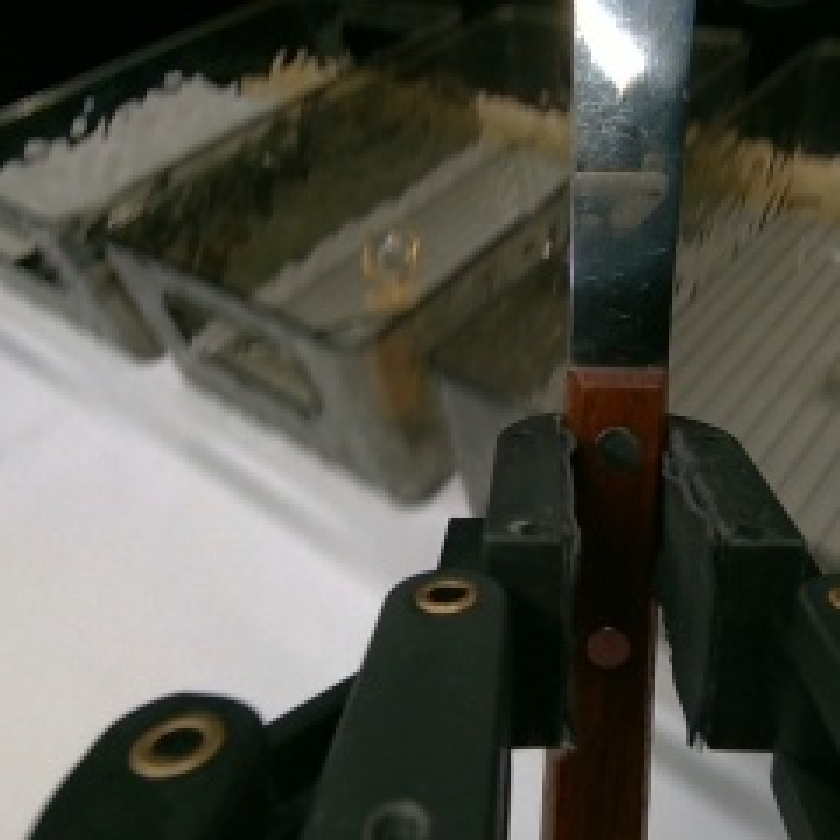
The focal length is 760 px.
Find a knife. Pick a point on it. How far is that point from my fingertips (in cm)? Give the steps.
Where the fingertips would meet: at (594, 464), depth ≈ 11.2 cm
Knife: at (614, 344), depth ≈ 8.9 cm
Forward = object depth − fingertip depth = 8.9 − 11.2 = -2.3 cm
Right of the fingertips ≈ 0.1 cm
Down from the fingertips ≈ -1.5 cm
Total distance = √(forward² + right² + down²) = √((-2.3)² + 0.1² + (-1.5)²) = 2.7 cm
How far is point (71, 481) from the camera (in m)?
0.307
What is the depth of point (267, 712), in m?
0.225
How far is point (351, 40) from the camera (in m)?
0.513
